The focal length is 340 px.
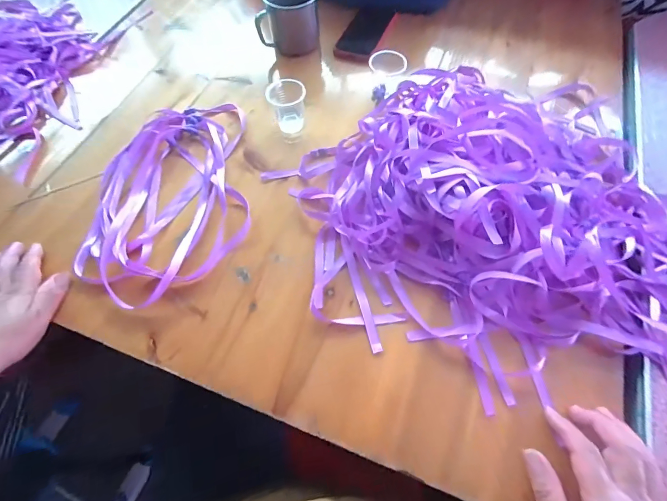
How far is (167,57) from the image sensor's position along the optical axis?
23.30 inches

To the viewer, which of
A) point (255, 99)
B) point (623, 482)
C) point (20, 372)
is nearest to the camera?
point (623, 482)

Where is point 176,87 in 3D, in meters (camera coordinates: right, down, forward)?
(-0.242, -0.250, 0.523)

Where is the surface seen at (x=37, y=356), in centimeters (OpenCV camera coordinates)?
(-29.5, 10.5, 33.9)

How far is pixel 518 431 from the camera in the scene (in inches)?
11.98

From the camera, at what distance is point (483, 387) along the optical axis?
323mm

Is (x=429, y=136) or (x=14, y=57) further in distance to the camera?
(x=14, y=57)

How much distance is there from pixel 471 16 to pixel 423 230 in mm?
470

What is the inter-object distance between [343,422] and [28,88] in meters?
0.66

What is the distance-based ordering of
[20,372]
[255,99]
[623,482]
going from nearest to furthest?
1. [623,482]
2. [20,372]
3. [255,99]

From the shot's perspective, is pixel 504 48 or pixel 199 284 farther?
pixel 504 48

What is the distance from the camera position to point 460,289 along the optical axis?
0.36 metres

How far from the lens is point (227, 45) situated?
620 mm

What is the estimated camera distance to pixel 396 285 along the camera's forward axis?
366 millimetres

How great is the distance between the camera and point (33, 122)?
0.50 metres

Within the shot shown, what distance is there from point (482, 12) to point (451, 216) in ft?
1.62

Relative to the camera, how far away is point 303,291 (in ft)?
1.22

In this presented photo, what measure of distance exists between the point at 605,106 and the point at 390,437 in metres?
0.53

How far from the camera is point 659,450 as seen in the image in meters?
0.30

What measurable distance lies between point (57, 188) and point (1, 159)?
0.09 m

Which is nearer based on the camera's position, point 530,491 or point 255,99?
point 530,491

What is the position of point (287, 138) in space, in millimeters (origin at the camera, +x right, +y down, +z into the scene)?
(-64, -156, 475)

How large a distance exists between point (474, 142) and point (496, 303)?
174mm
